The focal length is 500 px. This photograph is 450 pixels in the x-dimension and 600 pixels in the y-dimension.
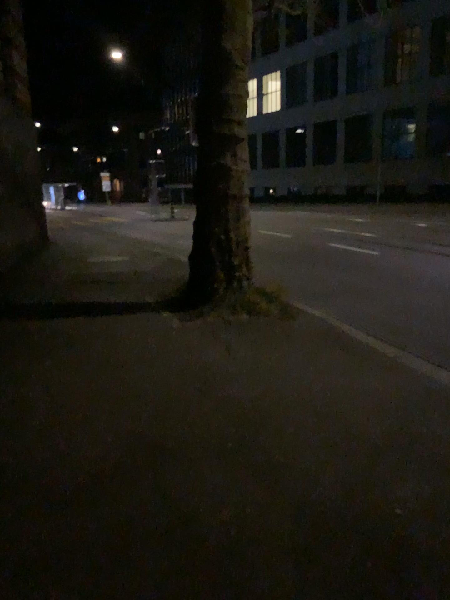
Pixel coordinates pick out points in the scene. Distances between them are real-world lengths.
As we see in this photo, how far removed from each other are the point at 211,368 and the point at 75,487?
1.95m

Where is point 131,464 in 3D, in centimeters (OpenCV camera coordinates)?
(-53, 97, 284)

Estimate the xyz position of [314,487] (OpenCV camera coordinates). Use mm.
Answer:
(473, 1019, 2635)

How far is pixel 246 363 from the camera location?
453 centimetres

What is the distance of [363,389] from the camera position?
158 inches

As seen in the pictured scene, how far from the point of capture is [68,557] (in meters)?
2.10

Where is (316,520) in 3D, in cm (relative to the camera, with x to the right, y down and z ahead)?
(43, 107, 236)

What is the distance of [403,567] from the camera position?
207 centimetres

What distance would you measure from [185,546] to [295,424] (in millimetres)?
1383

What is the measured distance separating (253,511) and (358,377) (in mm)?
2117

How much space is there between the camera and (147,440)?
3.12m

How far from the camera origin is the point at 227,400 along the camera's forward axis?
373 centimetres

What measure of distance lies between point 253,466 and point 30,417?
1.60 metres

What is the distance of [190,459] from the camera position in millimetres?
2904

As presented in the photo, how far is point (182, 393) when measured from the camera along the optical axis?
384cm

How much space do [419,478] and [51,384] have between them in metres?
2.76

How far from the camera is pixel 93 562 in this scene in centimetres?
207
